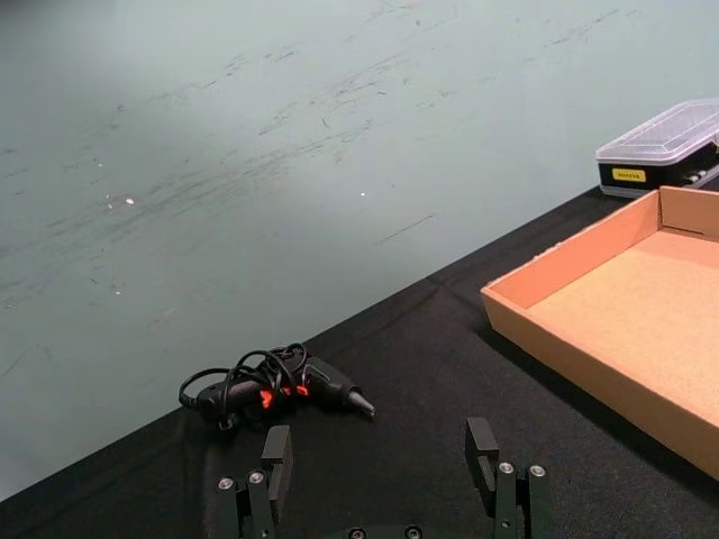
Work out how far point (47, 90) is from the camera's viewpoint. 21.9 inches.
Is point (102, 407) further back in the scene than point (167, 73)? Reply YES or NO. YES.
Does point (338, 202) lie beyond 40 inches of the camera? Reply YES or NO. NO.
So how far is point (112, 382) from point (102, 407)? 1.8 inches.
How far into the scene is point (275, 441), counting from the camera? 6.5 inches.
